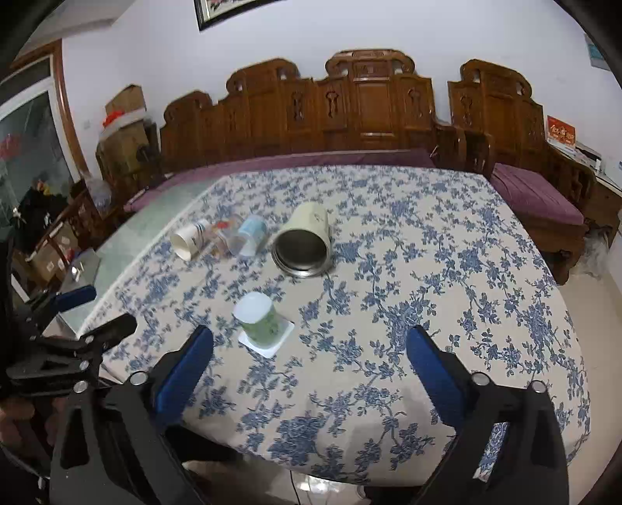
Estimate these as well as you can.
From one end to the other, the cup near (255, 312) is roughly 7 centimetres.
